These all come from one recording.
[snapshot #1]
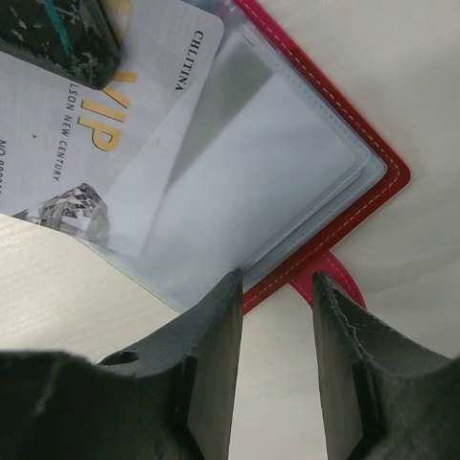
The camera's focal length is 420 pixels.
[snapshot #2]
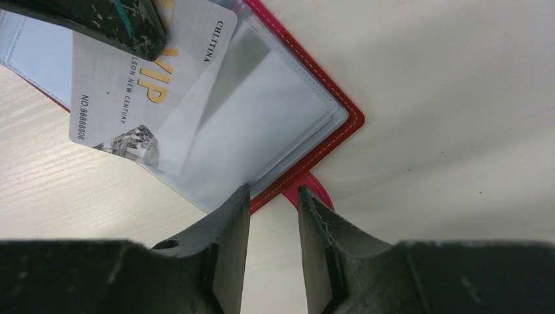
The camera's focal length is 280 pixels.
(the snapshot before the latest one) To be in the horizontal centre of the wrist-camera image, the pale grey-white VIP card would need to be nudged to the right.
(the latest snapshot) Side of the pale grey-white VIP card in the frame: left.
